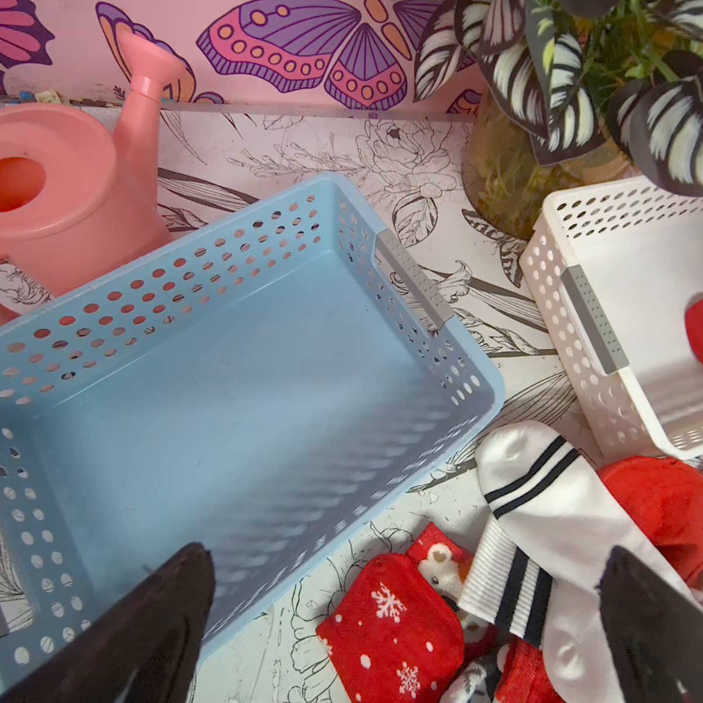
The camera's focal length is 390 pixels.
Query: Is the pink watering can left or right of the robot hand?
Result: Left
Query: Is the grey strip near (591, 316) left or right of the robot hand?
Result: Right
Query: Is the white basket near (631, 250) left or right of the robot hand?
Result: Right
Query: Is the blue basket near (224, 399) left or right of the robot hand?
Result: Left
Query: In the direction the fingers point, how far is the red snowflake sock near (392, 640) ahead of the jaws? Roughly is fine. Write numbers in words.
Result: Eighty-one millimetres
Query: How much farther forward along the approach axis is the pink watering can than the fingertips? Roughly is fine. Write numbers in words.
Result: One hundred eighty-four millimetres
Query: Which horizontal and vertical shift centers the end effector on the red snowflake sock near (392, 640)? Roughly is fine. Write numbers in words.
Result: Left: nine millimetres, then down: one hundred eighty-two millimetres
